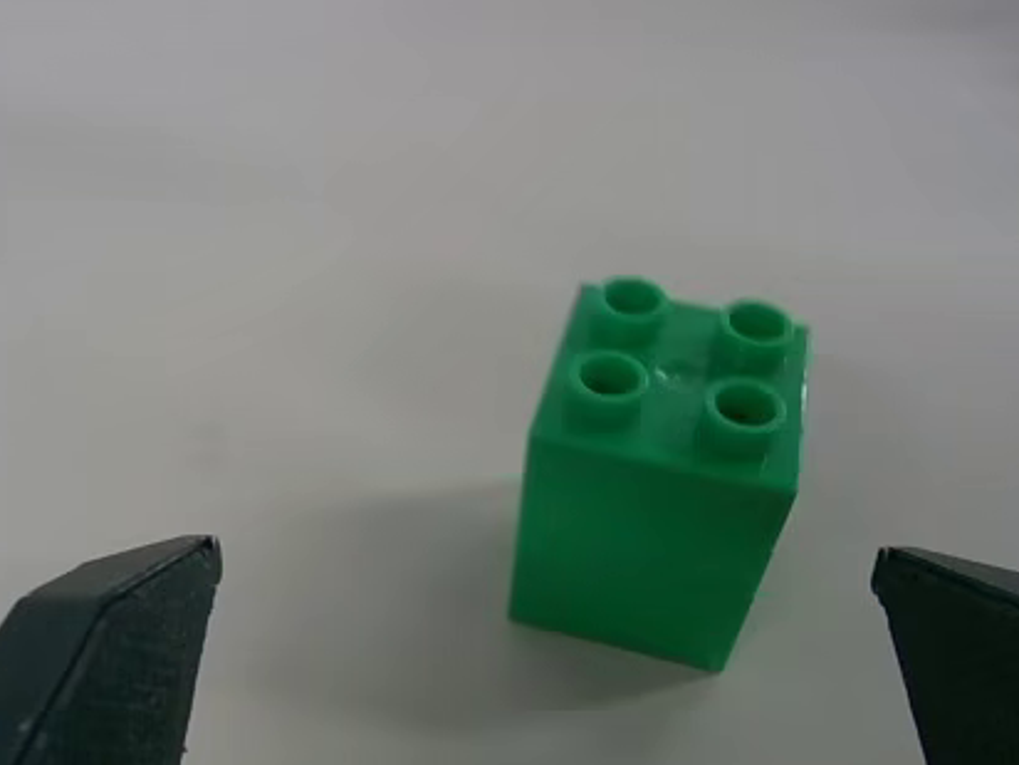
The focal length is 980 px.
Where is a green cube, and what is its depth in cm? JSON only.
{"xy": [661, 479], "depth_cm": 11.2}
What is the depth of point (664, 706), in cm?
12.6
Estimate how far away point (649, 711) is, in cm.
12.5
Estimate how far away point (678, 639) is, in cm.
12.8
